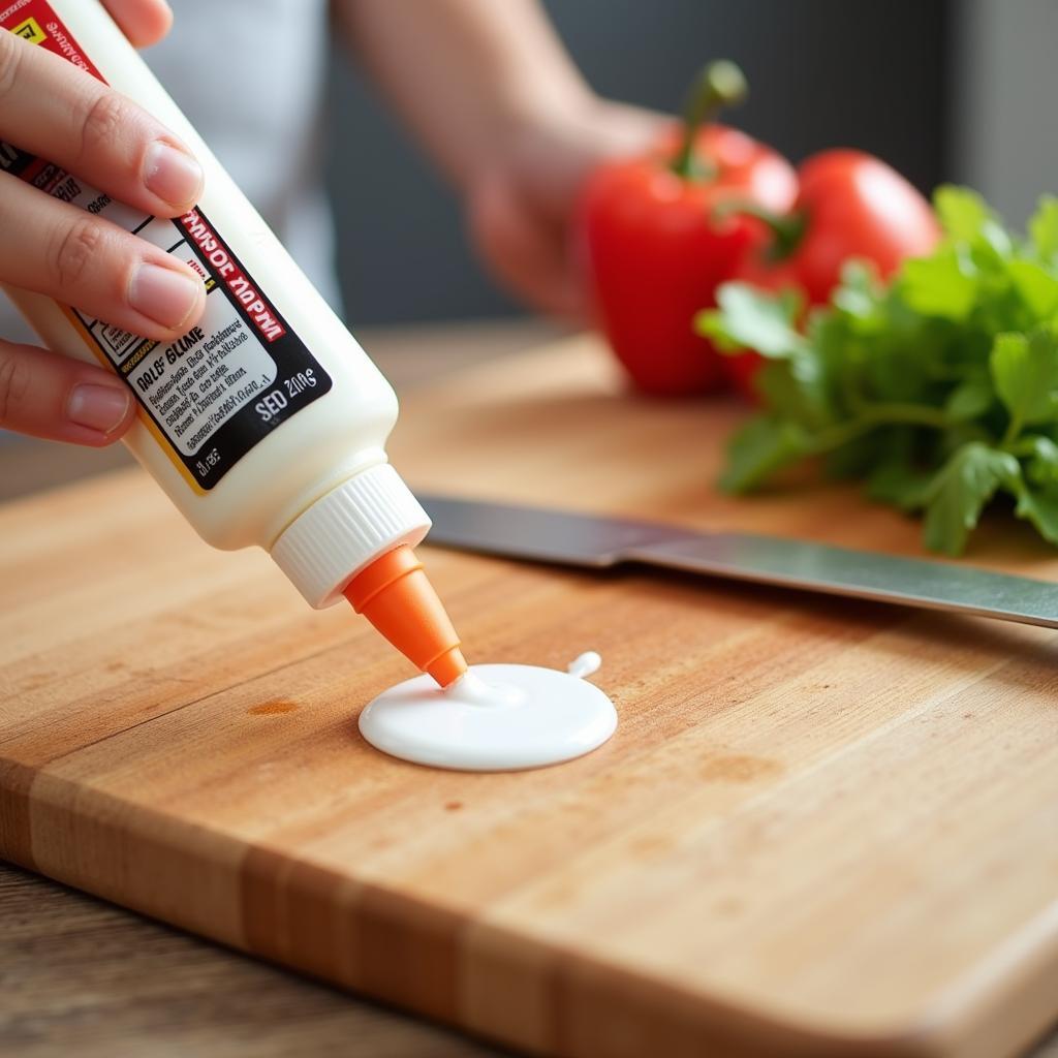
The Euclidean distance from the white bottle cap at x=348, y=532 to the red bell pepper at x=676, y=237 measures 30.5cm.
The Euclidean distance from pixel x=1022, y=794 to the red tomato at x=835, y=232 measures 30.0cm.
The Euclidean distance from the white glue drop at x=493, y=718 to the orange nozzle at x=408, y=613 measures 2.6cm.
The Euclidean distance from pixel x=801, y=591 to pixel x=639, y=269 measures 23.1cm.
Between the red tomato at x=835, y=232 and the white bottle cap at x=348, y=532, the one closer to the camera is the white bottle cap.
The white glue drop at x=493, y=718 sits 43.6cm from the camera.
